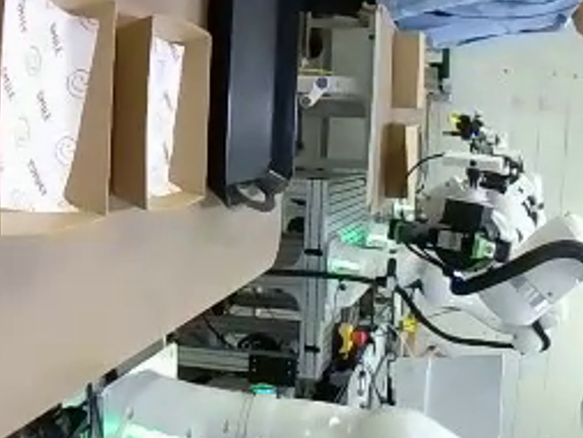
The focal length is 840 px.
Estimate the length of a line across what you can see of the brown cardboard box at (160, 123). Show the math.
True size: about 15.4 cm
Opposite edges: (158, 208), (164, 17)
Apparent size = sqrt((164 - 158)^2 + (208 - 17)^2) = 191 px
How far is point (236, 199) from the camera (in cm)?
86.1
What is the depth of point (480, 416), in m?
2.80
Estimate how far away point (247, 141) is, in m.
0.92
